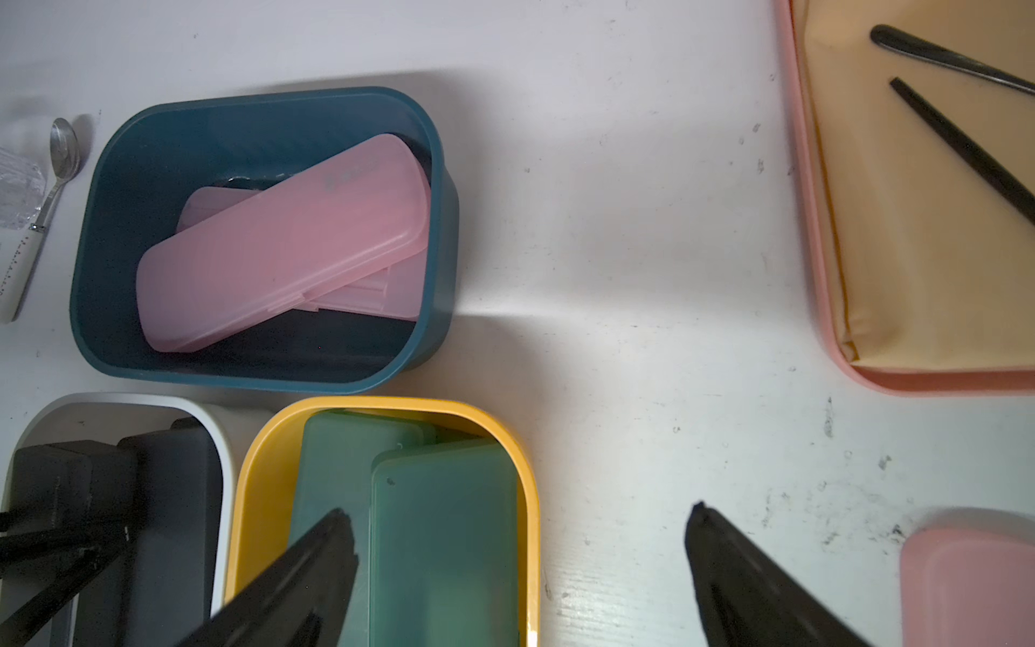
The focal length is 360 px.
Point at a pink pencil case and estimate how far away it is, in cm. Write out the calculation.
Pixel: (303, 239)
Endpoints: (257, 194), (306, 302)
Apparent span = sqrt((306 - 257)**2 + (302 - 194)**2) = 119 px
Physical span ~ 7.8 cm
Distance = focal length * physical span / apparent span = 360 * 7.8 / 119 = 23.6 cm
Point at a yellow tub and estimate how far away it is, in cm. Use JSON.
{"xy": [263, 502], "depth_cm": 20.0}
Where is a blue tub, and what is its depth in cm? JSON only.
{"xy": [239, 142], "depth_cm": 27.2}
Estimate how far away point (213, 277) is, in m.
0.245
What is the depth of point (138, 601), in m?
0.211
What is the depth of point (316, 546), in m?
0.082
